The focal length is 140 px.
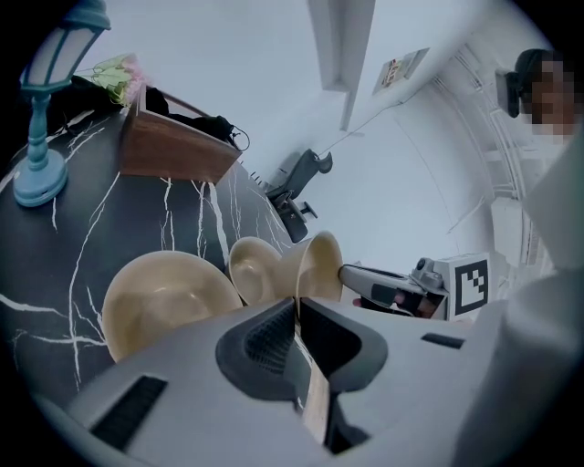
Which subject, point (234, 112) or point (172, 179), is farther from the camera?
point (234, 112)

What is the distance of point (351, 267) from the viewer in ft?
0.547

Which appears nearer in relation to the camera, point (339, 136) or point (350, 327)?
point (350, 327)

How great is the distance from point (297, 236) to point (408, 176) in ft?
4.921

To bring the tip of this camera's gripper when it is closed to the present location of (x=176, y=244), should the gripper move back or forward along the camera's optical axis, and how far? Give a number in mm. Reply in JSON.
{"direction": "forward", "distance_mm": 36}

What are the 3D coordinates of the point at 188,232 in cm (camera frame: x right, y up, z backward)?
(-15.1, -0.2, -17.0)

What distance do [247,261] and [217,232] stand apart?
0.073 metres

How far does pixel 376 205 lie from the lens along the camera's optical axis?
1.482 meters

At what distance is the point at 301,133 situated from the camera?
3.251ft

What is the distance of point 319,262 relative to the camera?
0.582ft

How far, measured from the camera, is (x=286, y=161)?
1.247 metres

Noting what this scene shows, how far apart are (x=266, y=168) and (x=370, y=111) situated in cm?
119.8

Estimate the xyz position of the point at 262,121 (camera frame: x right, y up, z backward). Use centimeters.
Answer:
(-18.6, 64.8, -68.1)

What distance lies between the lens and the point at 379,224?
1.535m

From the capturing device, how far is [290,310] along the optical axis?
3.84 inches

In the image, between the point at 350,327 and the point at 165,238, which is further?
the point at 165,238

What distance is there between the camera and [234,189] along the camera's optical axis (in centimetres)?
33.7

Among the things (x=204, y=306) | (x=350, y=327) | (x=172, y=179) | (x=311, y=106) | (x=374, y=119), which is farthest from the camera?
(x=374, y=119)

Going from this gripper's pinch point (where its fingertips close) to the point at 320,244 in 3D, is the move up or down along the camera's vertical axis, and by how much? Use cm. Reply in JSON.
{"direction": "up", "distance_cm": 3.6}

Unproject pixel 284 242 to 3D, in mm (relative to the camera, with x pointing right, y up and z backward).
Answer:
(-28, -33, -398)

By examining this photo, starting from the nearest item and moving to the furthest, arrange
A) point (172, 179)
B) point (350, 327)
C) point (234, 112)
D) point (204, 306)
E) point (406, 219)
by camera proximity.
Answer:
point (350, 327) → point (204, 306) → point (172, 179) → point (234, 112) → point (406, 219)

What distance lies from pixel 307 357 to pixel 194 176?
0.401m

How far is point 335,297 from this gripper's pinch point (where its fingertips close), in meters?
0.077

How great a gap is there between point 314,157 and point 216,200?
116.7cm

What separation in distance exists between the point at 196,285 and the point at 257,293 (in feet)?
0.328

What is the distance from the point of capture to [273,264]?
233 mm

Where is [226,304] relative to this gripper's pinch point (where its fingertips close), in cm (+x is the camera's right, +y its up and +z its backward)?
(-7.7, -2.2, -1.4)
